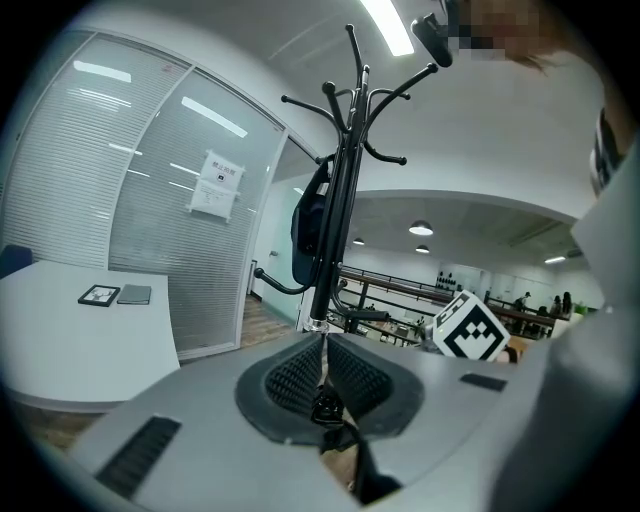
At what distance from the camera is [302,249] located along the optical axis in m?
0.27

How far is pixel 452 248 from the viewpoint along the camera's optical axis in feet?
11.40

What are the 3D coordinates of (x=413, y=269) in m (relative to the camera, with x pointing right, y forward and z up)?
(2.986, 4.390, -0.444)

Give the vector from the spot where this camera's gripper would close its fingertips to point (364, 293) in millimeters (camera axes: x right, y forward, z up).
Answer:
(544, 1710, -422)

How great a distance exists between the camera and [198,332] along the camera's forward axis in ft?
3.38

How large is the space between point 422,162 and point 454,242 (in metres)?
2.98

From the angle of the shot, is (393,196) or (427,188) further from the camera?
(393,196)

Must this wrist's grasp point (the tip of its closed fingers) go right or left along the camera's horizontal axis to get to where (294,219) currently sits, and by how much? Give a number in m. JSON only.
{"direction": "left", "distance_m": 0.059}

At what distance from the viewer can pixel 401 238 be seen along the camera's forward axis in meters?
4.22

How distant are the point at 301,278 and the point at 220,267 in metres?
1.19

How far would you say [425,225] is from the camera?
8.794ft

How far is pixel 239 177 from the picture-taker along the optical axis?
43.73 inches

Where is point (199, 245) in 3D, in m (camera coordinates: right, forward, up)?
(-0.935, 0.982, 0.079)

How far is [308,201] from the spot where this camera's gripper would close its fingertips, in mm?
262

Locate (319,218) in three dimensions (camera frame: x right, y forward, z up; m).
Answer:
(-0.002, 0.323, 0.081)

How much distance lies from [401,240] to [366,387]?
4919 mm

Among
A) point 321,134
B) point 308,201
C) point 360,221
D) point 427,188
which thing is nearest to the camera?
point 308,201

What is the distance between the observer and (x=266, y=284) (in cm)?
248.0

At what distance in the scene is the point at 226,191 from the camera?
1.06 m

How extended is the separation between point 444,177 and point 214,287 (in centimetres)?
261.6

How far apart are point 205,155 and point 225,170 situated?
199mm

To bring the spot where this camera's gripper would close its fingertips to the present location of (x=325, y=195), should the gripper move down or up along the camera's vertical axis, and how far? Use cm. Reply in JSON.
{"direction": "up", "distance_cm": 17.4}

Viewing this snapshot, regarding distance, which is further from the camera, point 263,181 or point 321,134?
point 321,134

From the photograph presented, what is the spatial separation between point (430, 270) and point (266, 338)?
4.82 meters

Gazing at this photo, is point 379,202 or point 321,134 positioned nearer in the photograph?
point 321,134

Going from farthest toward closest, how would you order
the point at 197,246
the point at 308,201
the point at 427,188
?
the point at 427,188 > the point at 197,246 > the point at 308,201

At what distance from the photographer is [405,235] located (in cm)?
405.7
